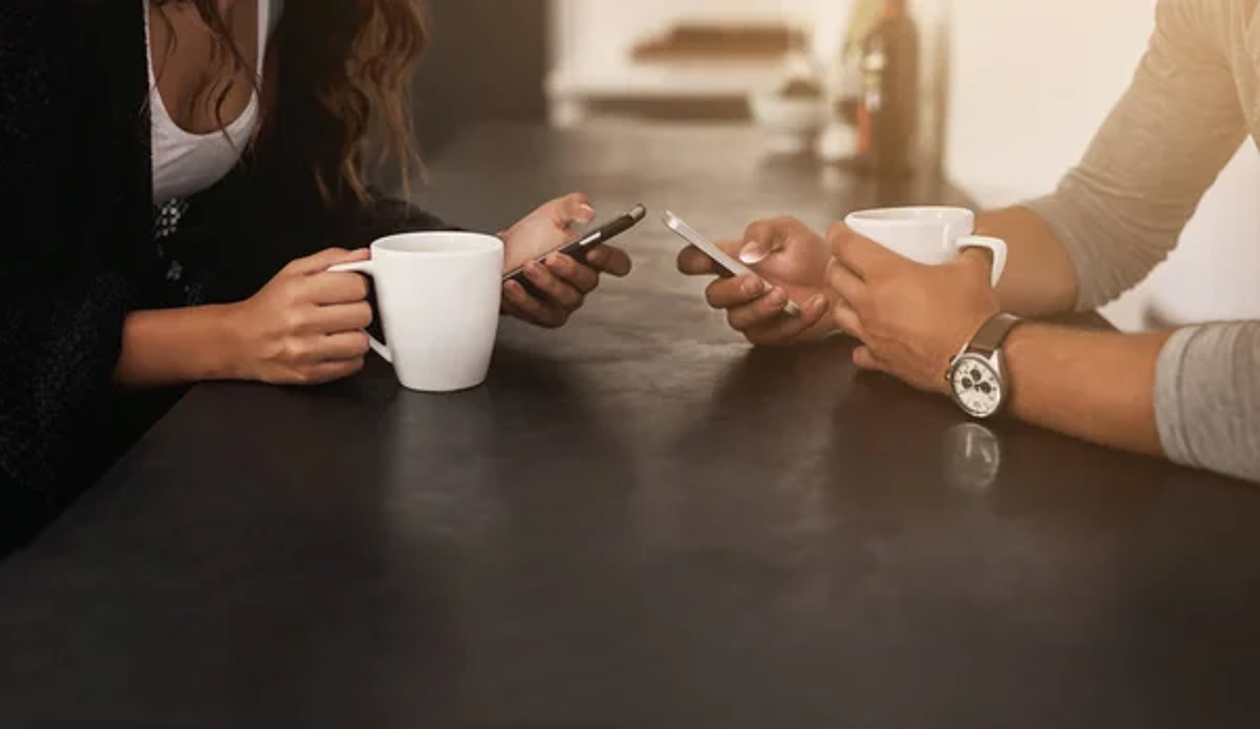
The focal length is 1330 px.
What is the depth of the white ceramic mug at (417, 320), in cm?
92.4
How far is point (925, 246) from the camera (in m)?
0.970
